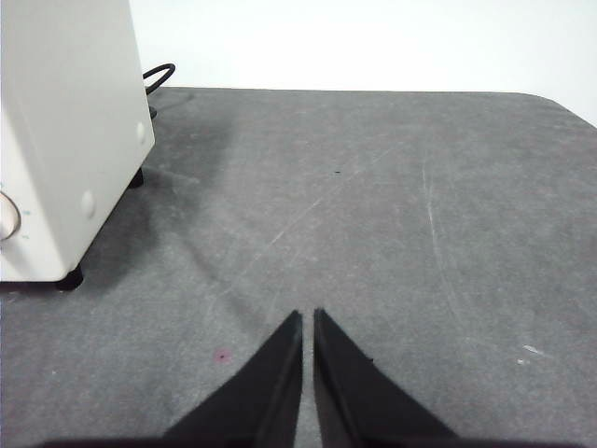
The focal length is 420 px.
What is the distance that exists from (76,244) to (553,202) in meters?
0.410

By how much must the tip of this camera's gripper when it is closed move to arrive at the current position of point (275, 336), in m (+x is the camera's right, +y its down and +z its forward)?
(-0.008, -0.002, -0.021)

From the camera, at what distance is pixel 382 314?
0.279 metres

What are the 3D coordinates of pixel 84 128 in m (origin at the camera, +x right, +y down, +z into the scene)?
(-0.142, -0.060, 0.271)

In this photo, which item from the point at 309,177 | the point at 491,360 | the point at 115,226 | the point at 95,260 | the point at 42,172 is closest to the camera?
the point at 42,172

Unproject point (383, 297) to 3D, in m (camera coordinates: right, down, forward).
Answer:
(0.054, 0.052, 0.293)

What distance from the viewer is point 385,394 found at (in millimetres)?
77

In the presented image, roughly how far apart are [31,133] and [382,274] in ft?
0.771

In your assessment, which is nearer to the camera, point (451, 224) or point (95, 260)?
point (95, 260)

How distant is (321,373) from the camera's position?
0.099m

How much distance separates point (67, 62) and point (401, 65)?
0.528 metres

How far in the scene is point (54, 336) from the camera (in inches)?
10.05

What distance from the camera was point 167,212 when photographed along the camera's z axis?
370mm

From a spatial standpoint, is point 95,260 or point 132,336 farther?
point 95,260

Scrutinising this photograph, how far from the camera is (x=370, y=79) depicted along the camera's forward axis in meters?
0.674

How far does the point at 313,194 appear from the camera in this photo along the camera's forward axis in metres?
0.405

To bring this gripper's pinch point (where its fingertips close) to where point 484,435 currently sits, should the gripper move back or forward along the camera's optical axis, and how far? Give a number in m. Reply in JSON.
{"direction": "forward", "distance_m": 0.091}

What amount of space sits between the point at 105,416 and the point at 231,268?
0.125 metres

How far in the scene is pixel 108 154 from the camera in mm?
307

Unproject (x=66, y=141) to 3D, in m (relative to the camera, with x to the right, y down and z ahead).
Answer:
(-0.141, -0.048, 0.250)

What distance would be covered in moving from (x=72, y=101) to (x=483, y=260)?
1.010 ft

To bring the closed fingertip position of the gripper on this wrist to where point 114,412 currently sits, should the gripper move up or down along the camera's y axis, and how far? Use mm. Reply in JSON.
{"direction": "down", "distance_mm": 68}

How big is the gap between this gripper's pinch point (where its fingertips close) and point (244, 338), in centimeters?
14.7

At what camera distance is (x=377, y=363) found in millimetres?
247

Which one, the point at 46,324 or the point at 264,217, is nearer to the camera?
the point at 46,324

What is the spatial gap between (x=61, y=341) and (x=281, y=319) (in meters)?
0.132

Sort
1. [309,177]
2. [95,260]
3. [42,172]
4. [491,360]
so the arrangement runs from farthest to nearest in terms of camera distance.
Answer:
1. [309,177]
2. [95,260]
3. [491,360]
4. [42,172]
